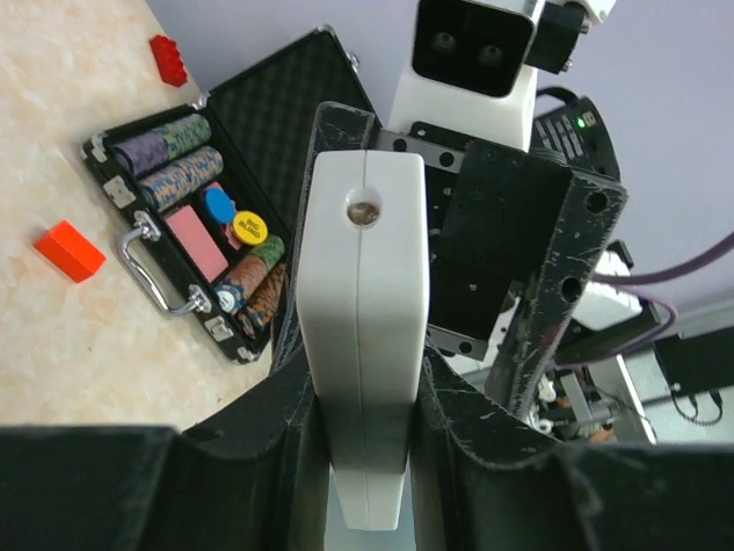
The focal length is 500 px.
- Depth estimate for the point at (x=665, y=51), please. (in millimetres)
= 677
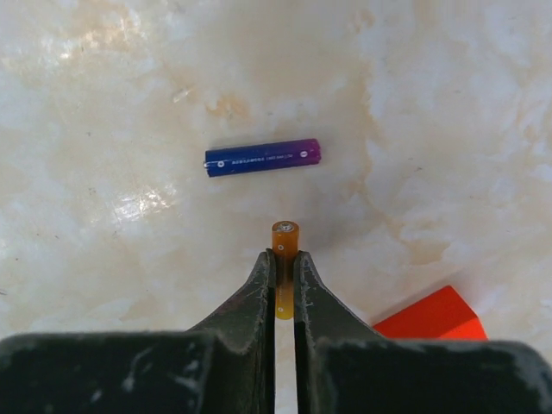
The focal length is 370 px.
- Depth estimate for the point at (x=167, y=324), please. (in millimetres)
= 178
